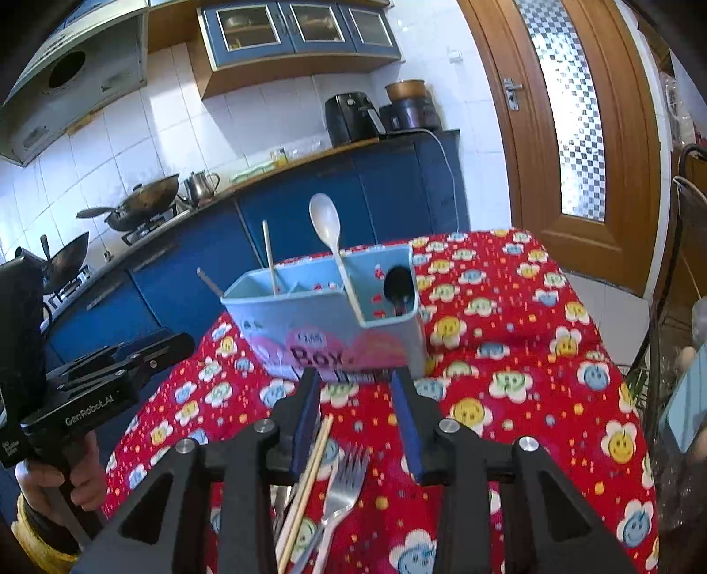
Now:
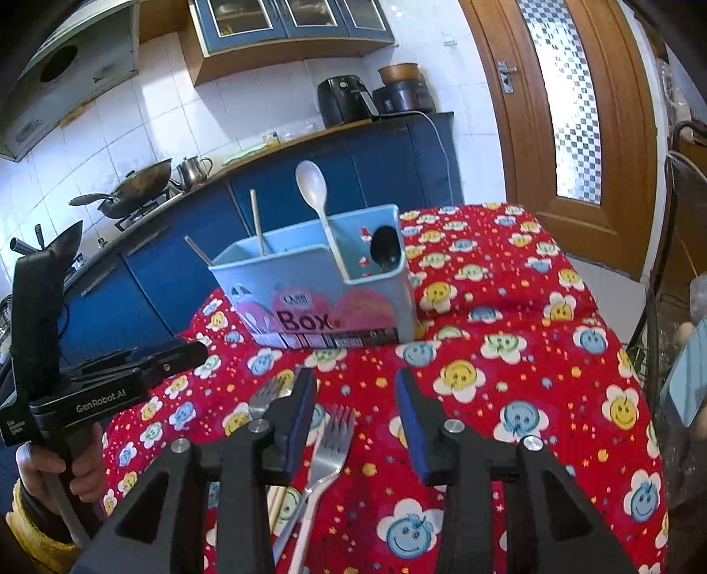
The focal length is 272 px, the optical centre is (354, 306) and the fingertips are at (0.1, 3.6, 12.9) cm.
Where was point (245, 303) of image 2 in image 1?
[259, 337]
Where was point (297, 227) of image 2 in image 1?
[310, 263]
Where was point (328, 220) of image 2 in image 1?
[342, 258]
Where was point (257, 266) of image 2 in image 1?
[272, 305]
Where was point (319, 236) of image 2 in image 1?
[332, 273]
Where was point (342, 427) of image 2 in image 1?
[356, 463]
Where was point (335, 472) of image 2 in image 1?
[349, 506]
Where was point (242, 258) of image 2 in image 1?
[256, 294]
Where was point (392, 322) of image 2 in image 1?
[404, 362]
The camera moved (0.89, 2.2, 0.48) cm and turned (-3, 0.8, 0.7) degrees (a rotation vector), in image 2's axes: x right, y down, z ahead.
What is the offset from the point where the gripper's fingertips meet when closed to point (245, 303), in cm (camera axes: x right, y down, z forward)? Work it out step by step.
Match in image 1: (259, 337)
Lens distortion: too large to triangulate
Depth by eye ≈ 25.7 cm
Right of the camera ≈ -10.9 cm
Down from the camera ≈ -0.4 cm
Offset = (right, down, depth) − fingertips = (-10.9, -0.4, 25.7) − (0.1, 3.6, 12.9) = (-11.0, -4.0, 12.8) cm
Would the fingertips close on that exact spot? no
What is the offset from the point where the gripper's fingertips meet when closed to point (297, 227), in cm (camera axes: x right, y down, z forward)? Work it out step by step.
Match in image 1: (310, 263)
Lens distortion: too large to triangulate
Depth by eye ≈ 25.8 cm
Right of the camera ≈ -5.6 cm
Down from the camera ≈ -7.9 cm
Offset = (right, down, depth) − fingertips = (-5.6, -7.9, 25.8) − (0.1, 3.6, 12.9) = (-5.7, -11.5, 12.9) cm
Would the fingertips close on that exact spot? no
